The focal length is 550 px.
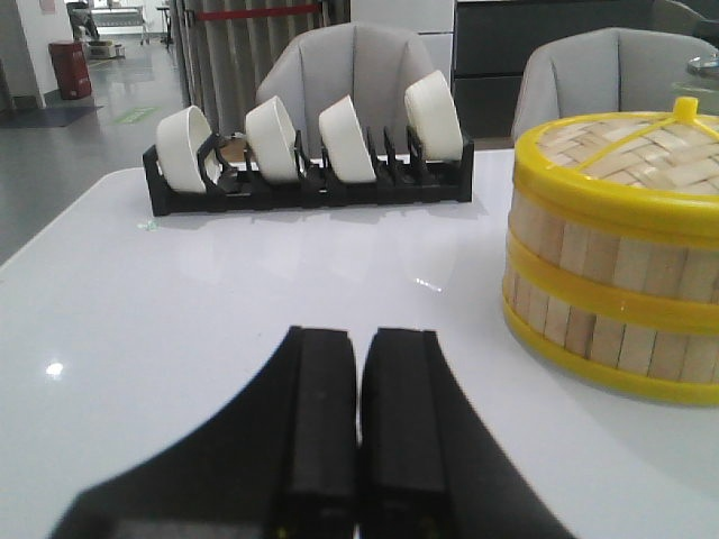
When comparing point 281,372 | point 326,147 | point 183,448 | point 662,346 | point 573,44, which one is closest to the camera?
point 183,448

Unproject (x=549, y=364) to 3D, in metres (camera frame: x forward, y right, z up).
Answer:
(0.401, 0.137, -0.087)

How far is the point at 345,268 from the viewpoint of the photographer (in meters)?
0.550

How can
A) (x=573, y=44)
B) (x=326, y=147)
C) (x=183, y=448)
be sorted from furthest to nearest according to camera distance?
(x=573, y=44), (x=326, y=147), (x=183, y=448)

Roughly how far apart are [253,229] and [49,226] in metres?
0.253

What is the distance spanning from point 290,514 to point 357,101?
1.521m

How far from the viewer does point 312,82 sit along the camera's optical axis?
151.9 cm

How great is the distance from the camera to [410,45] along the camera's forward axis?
4.788 ft

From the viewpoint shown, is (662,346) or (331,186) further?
(331,186)

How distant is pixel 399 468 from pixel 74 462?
0.326 metres

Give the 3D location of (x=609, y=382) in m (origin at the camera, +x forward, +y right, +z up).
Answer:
(0.369, 0.166, -0.092)

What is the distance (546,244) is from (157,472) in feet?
1.132

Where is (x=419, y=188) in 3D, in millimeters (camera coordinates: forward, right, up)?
(696, 75, 71)

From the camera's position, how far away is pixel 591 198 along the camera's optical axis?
0.334m

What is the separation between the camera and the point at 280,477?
7.0cm

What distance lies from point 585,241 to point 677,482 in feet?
0.468

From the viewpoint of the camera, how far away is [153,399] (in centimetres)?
38.1

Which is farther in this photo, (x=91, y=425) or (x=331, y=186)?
(x=331, y=186)

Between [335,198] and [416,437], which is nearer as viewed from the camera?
[416,437]

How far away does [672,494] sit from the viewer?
11.68 inches

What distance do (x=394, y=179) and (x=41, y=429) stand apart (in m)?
0.480

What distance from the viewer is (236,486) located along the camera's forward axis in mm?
67

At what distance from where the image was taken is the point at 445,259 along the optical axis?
22.07 inches
